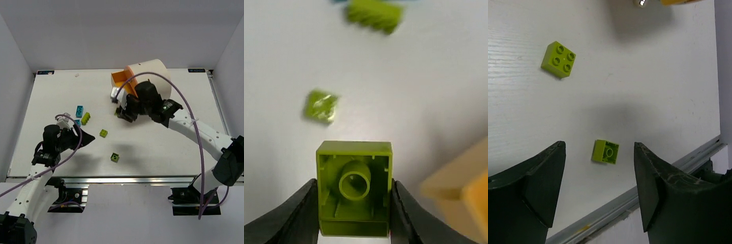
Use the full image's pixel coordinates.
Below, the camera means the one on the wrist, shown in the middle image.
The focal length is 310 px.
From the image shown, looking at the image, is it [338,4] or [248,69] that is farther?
[338,4]

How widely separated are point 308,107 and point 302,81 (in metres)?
0.040

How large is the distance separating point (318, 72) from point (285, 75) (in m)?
0.039

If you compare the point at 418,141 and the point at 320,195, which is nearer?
the point at 320,195

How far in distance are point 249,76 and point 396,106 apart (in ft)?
0.577

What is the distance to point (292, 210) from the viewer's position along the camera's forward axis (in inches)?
3.95

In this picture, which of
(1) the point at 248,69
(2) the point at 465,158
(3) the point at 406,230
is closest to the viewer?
(3) the point at 406,230

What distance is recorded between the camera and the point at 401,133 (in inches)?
15.20

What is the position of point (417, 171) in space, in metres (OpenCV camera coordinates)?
(0.064, 0.062, 0.381)

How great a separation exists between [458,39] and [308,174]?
270mm

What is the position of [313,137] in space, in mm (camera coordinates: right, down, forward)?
(-61, 19, 362)

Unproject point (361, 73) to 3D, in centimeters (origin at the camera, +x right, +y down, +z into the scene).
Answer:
(-0.6, -5.9, 39.0)

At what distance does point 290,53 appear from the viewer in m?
0.376

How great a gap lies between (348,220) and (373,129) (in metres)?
0.245

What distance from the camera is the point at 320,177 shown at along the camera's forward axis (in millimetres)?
136

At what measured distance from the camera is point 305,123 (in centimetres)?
36.3

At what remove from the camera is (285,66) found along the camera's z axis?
371 millimetres

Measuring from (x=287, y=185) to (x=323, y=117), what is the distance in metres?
0.086

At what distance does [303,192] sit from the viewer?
0.403ft

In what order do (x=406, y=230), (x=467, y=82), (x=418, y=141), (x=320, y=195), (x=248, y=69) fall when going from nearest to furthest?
1. (x=406, y=230)
2. (x=320, y=195)
3. (x=248, y=69)
4. (x=418, y=141)
5. (x=467, y=82)

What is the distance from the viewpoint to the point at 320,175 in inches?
5.39

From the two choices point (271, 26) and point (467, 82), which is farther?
point (467, 82)

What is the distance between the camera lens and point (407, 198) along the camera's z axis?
115 mm
